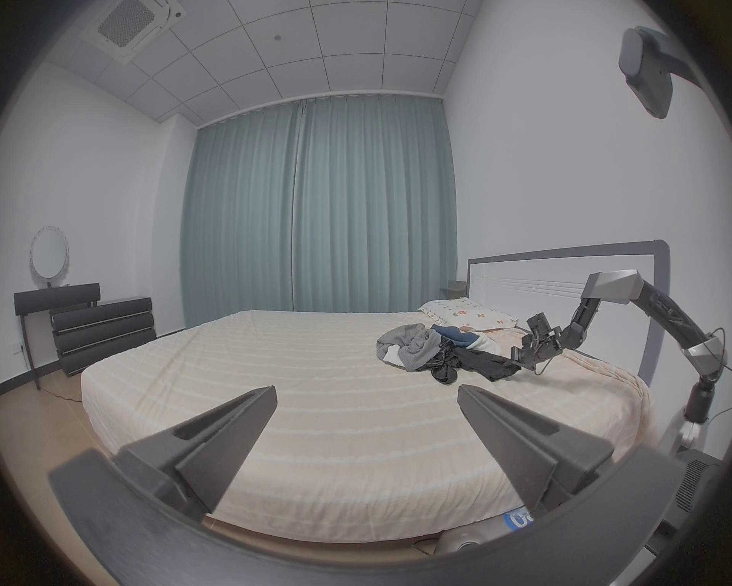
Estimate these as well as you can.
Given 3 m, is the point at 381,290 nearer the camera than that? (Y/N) Y
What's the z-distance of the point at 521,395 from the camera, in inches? 16.5 in from the camera.
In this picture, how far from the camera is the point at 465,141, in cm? Approximately 145.1 cm.
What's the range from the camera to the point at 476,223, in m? 1.468 m or so.
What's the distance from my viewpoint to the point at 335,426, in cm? Roughly 38.5 cm from the viewpoint.
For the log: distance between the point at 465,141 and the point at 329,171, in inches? Somewhere around 54.2 in.
